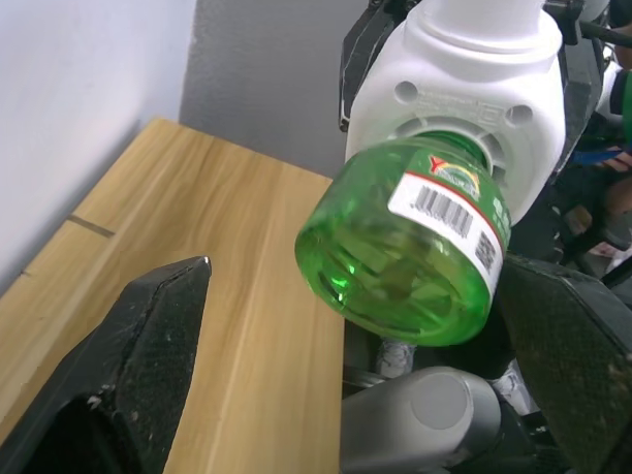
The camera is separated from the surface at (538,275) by 3.2 in.
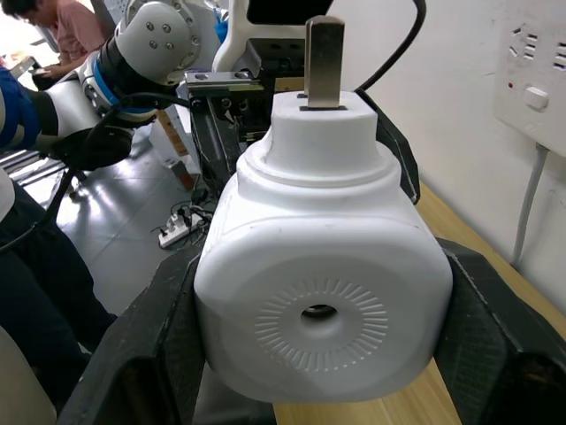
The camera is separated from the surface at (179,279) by 2.9 in.
